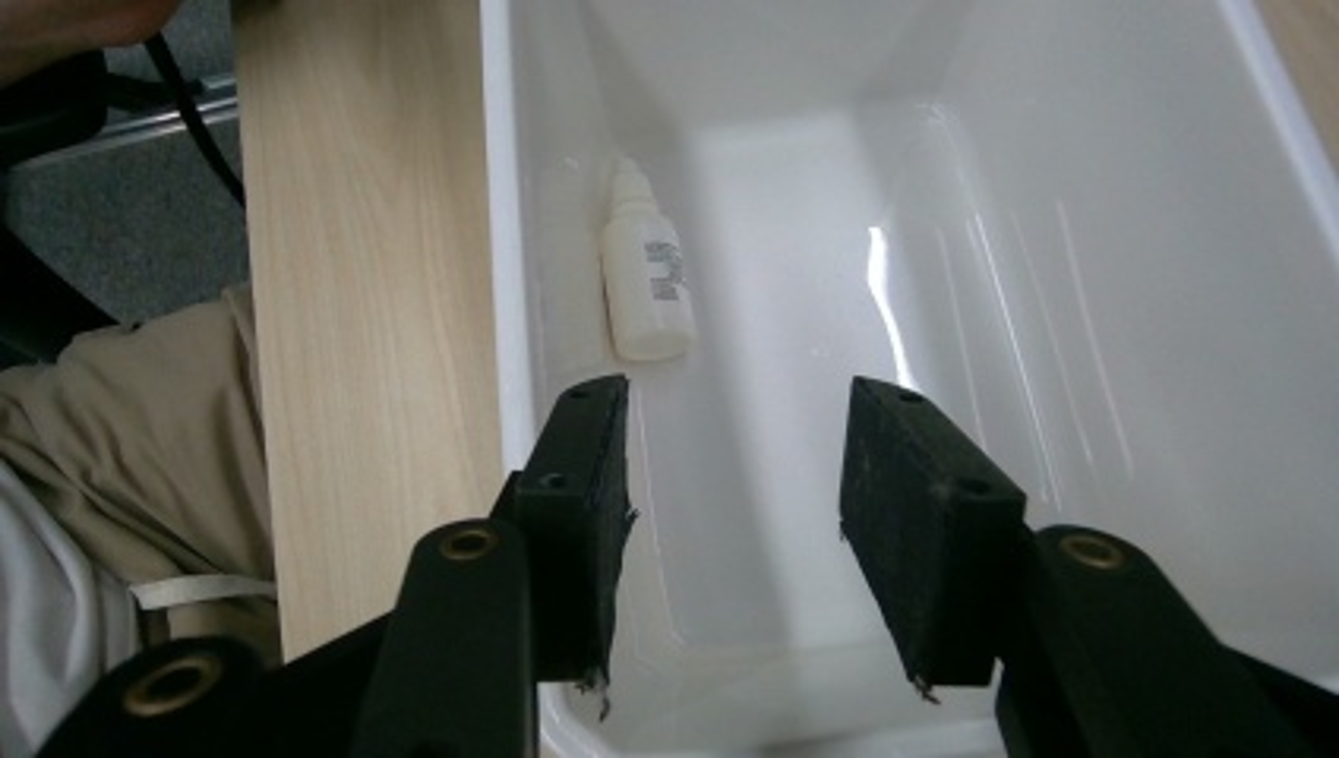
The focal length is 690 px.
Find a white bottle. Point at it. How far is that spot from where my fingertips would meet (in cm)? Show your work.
Where the fingertips would meet: pixel (723, 419), depth ≈ 11.2 cm
White bottle: pixel (639, 241), depth ≈ 26.7 cm
Ahead = object depth - fingertip depth = 26.7 - 11.2 = 15.5 cm
Right of the fingertips ≈ -2.0 cm
Down from the fingertips ≈ -6.0 cm
Total distance = √(ahead² + right² + down²) = √(15.5² + (-2.0)² + (-6.0)²) = 16.7 cm
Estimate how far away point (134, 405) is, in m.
0.370
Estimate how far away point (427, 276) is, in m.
0.300
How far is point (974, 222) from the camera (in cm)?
28.1
